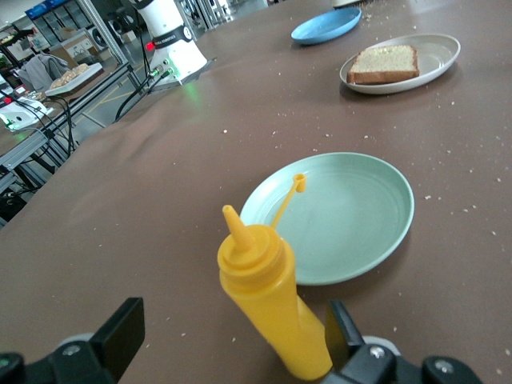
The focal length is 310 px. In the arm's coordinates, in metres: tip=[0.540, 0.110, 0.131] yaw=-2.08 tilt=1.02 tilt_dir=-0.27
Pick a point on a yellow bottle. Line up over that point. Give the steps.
Yellow bottle: pixel (257, 260)
Spot straight below the gripper: (248, 318)
Error right in the image ≈ 0.017 m
Error up in the image ≈ 0.015 m
Image right, in the arm's axes = (cos(yaw), sin(yaw)) = (cos(-2.08), sin(-2.08)) = (-0.487, -0.873)
Image up, in the arm's axes = (-sin(yaw), cos(yaw)) = (0.873, -0.487)
Move = error right · image right + error up · image up = 0.017 · (-0.487, -0.873) + 0.015 · (0.873, -0.487) = (0.005, -0.022) m
Goal = tip + move = (0.540, 0.110) + (0.005, -0.022) = (0.545, 0.088) m
Distance to move = √(0.005² + (-0.022)²) = 0.023 m
Lined up before the move (within 0.02 m)? 0.023 ≥ 0.02, so no
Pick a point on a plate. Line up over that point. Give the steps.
Plate: pixel (350, 218)
Spot straight below the gripper: (248, 318)
Error right in the image ≈ 0.075 m
Error up in the image ≈ 0.163 m
Image right, in the arm's axes = (cos(yaw), sin(yaw)) = (cos(-2.08), sin(-2.08)) = (-0.487, -0.873)
Image up, in the arm's axes = (-sin(yaw), cos(yaw)) = (0.873, -0.487)
Move = error right · image right + error up · image up = 0.075 · (-0.487, -0.873) + 0.163 · (0.873, -0.487) = (0.106, -0.145) m
Goal = tip + move = (0.540, 0.110) + (0.106, -0.145) = (0.646, -0.035) m
Distance to move = √(0.106² + (-0.145)²) = 0.180 m
Lined up before the move (within 0.02 m)? 0.180 ≥ 0.02, so no
